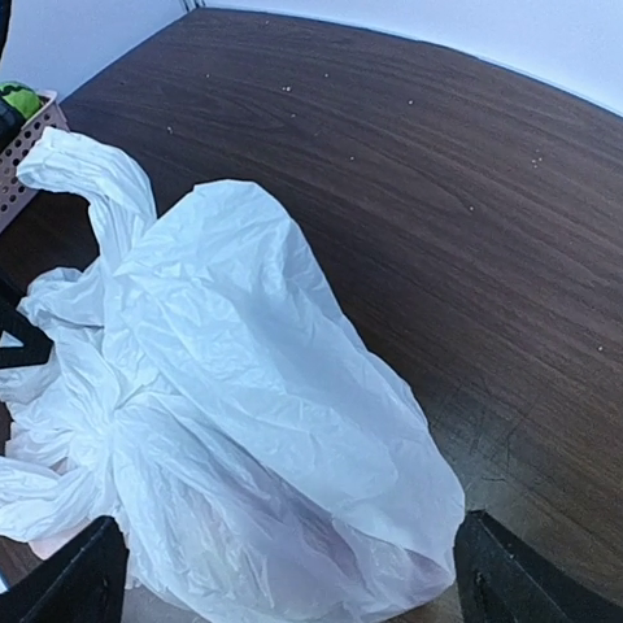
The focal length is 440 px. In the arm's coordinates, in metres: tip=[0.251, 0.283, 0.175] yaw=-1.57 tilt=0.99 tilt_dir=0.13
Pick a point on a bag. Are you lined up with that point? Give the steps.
Bag: pixel (252, 390)
Spot straight below the gripper: (323, 548)
Error right in the image ≈ -0.017 m
Error up in the image ≈ 0.051 m
Image right, in the arm's axes = (cos(yaw), sin(yaw)) = (cos(-1.57), sin(-1.57)) = (0.001, -1.000)
Image up, in the arm's axes = (-sin(yaw), cos(yaw)) = (1.000, 0.001)
Move = error right × image right + error up × image up = -0.017 × (0.001, -1.000) + 0.051 × (1.000, 0.001) = (0.051, 0.017) m
Goal = tip + move = (0.251, 0.283) + (0.051, 0.017) = (0.302, 0.300) m
Length of the move = √(0.051² + 0.017²) = 0.054 m
Lined up (within 0.02 m)? 0.054 ≥ 0.02, so no
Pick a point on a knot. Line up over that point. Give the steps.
Knot: pixel (113, 417)
Spot straight below the gripper: (323, 548)
Error right in the image ≈ -0.082 m
Error up in the image ≈ 0.050 m
Image right, in the arm's axes = (cos(yaw), sin(yaw)) = (cos(-1.57), sin(-1.57)) = (0.001, -1.000)
Image up, in the arm's axes = (-sin(yaw), cos(yaw)) = (1.000, 0.001)
Move = error right × image right + error up × image up = -0.082 × (0.001, -1.000) + 0.050 × (1.000, 0.001) = (0.050, 0.082) m
Goal = tip + move = (0.251, 0.283) + (0.050, 0.082) = (0.301, 0.365) m
Length of the move = √(0.050² + 0.082²) = 0.096 m
Lined up before moving (within 0.02 m)? 0.096 ≥ 0.02, so no
